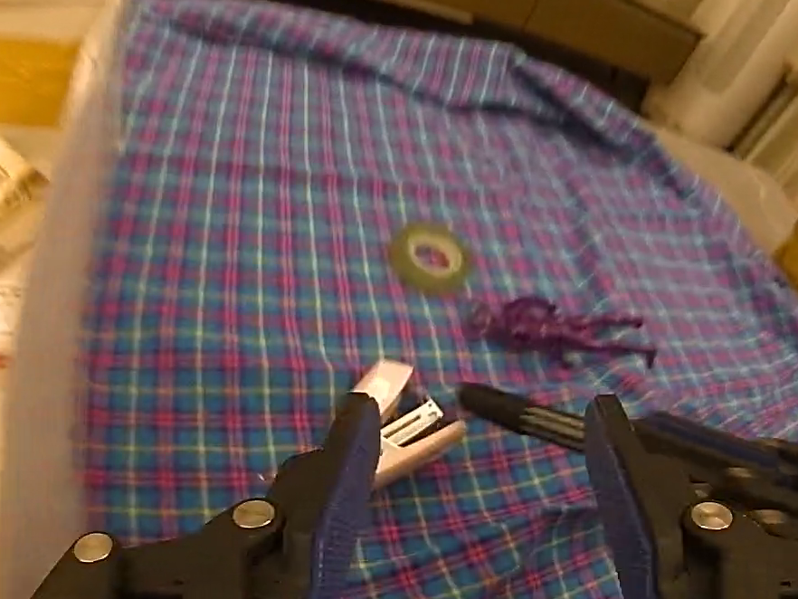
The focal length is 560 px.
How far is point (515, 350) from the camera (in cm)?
31.0
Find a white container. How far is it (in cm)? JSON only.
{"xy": [69, 171], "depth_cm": 13.0}
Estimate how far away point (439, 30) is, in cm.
157.8
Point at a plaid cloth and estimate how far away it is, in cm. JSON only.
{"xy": [322, 135], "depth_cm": 36.7}
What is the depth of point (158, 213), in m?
0.266
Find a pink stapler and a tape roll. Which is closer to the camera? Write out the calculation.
Pink stapler: at (408, 429), depth ≈ 22.3 cm
Tape roll: at (432, 257), depth ≈ 33.0 cm
Compare the depths: 22.3 < 33.0
Answer: pink stapler
